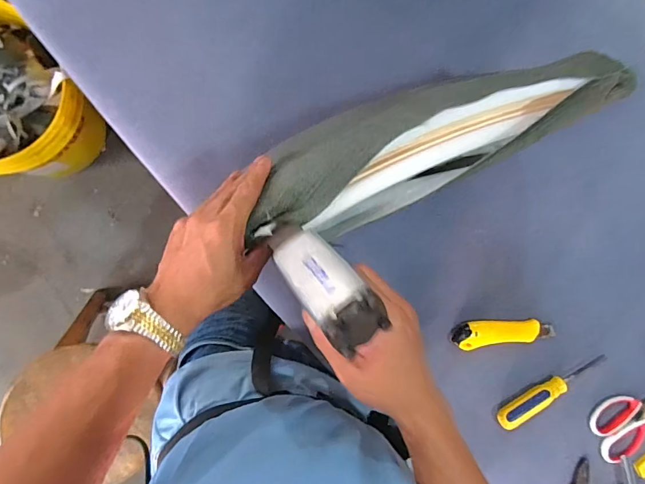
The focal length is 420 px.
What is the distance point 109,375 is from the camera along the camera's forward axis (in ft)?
1.01

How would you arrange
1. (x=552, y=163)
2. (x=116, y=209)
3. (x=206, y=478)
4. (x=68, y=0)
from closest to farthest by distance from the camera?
(x=206, y=478) → (x=68, y=0) → (x=552, y=163) → (x=116, y=209)

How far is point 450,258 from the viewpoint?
58.6 centimetres

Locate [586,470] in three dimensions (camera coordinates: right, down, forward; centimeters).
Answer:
(41.4, 35.8, 64.2)

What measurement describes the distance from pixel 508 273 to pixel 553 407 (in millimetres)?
231

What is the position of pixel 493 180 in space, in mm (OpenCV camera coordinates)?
(240, -86, 578)

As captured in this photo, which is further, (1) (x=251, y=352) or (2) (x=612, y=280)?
(2) (x=612, y=280)

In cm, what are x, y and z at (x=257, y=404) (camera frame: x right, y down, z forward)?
(-6.4, 16.2, 42.3)

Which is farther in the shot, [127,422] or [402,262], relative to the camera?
[402,262]

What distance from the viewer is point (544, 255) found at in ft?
2.02

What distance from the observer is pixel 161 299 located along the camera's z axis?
335 mm

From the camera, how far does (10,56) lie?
818 millimetres

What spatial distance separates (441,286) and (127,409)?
0.42 meters

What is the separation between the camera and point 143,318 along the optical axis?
12.78 inches

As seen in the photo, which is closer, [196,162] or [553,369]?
[196,162]

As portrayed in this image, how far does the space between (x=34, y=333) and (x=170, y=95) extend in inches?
38.59

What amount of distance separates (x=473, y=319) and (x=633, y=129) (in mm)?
396

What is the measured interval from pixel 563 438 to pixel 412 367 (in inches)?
19.32

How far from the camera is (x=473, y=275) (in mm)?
593

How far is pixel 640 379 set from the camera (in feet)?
2.17

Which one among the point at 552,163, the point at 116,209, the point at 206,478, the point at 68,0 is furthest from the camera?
the point at 116,209

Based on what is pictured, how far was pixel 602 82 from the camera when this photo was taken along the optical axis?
1.260ft

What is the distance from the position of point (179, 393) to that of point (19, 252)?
0.96 meters
